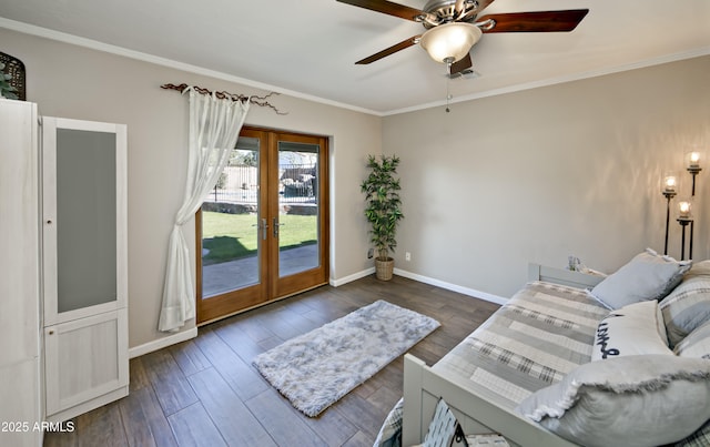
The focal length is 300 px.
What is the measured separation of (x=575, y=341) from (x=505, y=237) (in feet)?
6.91

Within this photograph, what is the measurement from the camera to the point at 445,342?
2846 millimetres

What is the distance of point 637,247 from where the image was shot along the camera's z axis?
2.85 meters

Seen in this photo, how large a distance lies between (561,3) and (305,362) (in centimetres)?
312

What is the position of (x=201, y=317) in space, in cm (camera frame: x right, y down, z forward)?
(-163, 100, 313)

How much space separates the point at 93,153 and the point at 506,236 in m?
4.06

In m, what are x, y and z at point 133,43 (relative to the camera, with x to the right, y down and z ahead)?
(-1.76, -1.43, 2.36)

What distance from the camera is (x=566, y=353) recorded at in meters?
1.61

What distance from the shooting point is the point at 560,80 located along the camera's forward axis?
3.14 metres

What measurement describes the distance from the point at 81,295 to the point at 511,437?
100 inches

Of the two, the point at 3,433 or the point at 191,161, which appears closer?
the point at 3,433

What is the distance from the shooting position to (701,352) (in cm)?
105

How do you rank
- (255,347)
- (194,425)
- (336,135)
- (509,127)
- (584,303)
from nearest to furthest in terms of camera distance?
(194,425) → (584,303) → (255,347) → (509,127) → (336,135)

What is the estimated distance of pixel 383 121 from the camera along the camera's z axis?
16.0 feet

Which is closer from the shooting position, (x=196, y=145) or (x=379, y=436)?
(x=379, y=436)

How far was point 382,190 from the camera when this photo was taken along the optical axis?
4555 millimetres

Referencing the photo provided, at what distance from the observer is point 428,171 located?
172 inches

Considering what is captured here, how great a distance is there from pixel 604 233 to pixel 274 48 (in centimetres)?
362

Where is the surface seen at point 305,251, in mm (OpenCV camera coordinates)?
(-702, 394, 4207)

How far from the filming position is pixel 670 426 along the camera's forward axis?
2.54 ft

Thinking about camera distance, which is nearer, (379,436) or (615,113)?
(379,436)

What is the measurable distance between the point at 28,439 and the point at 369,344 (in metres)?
2.19

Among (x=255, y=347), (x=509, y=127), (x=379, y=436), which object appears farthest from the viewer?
(x=509, y=127)
